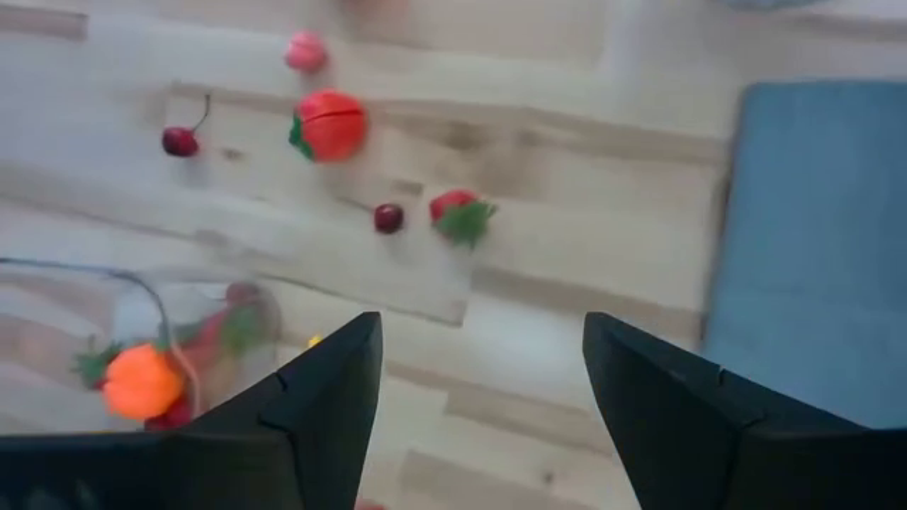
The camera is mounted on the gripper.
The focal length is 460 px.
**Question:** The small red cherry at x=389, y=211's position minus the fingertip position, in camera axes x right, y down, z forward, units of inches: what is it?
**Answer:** (-2.0, -1.8, 7.4)

